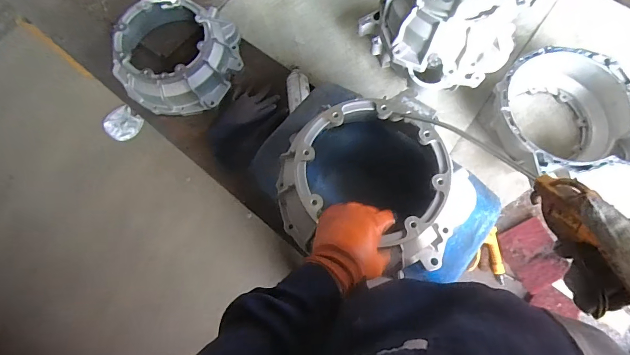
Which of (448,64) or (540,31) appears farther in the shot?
(540,31)

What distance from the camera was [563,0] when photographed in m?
1.041

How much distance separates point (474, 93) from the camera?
978 millimetres

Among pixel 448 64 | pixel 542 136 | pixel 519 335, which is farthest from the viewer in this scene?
pixel 542 136

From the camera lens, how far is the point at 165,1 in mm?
948

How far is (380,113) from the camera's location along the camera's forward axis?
598mm

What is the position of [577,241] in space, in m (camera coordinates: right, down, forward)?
(0.232, 0.056, 0.315)

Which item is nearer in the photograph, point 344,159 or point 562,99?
point 344,159

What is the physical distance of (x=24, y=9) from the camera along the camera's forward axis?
0.970 meters

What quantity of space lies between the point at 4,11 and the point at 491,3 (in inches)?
63.53

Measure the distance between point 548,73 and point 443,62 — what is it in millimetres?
358

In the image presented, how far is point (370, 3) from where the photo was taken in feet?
3.553

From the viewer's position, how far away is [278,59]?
1.018m

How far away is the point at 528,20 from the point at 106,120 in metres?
1.507

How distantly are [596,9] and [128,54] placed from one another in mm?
1332

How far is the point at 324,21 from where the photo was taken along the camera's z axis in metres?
1.064

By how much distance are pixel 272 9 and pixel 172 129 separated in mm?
453

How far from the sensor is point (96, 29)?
1054 mm

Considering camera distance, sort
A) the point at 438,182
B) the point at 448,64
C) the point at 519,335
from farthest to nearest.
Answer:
1. the point at 448,64
2. the point at 438,182
3. the point at 519,335

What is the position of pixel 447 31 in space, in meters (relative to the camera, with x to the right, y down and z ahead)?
(0.295, -0.325, 0.788)

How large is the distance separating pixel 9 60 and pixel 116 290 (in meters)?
0.940

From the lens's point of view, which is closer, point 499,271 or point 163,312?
point 499,271

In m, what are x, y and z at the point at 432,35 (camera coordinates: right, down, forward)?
(0.268, -0.324, 0.806)
